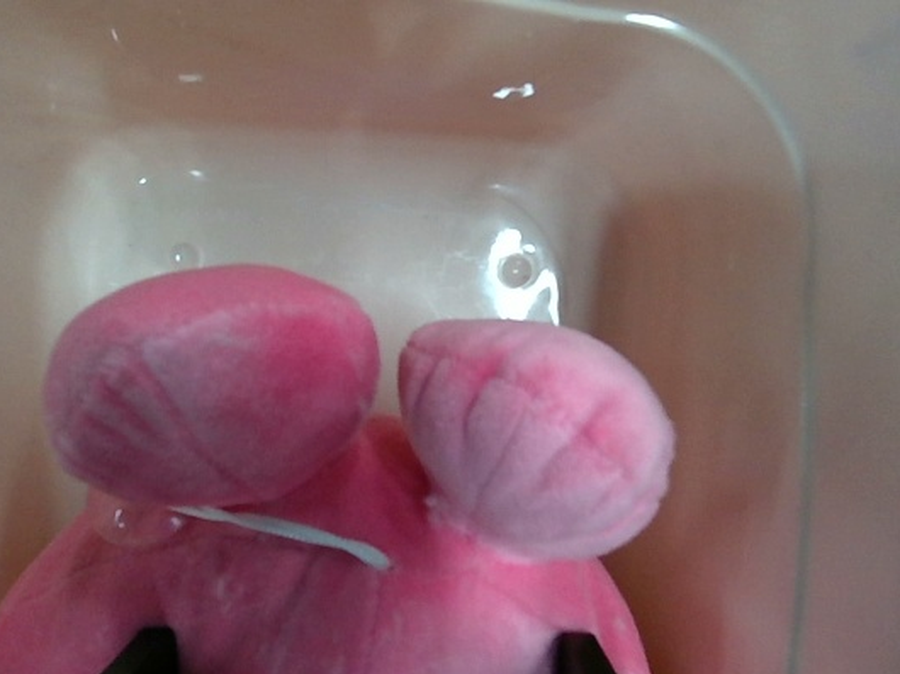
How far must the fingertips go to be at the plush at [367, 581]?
Estimated at 2.8 centimetres.
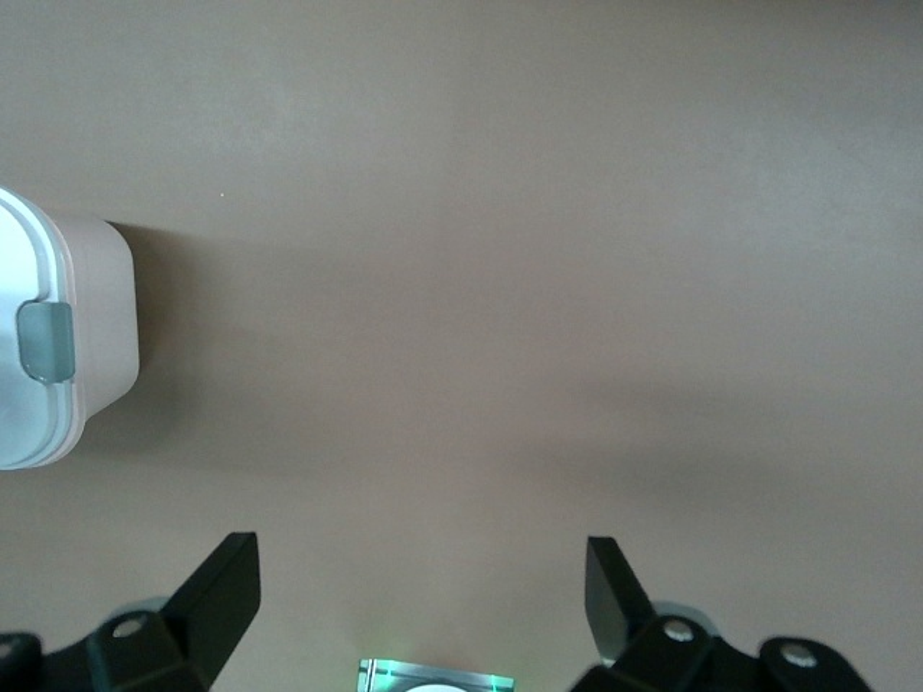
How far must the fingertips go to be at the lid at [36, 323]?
Estimated at 42.8 centimetres.
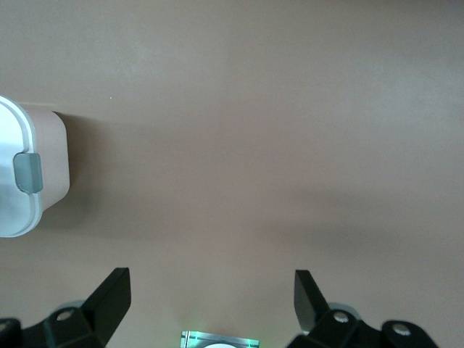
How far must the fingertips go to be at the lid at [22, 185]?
Estimated at 42.4 centimetres.
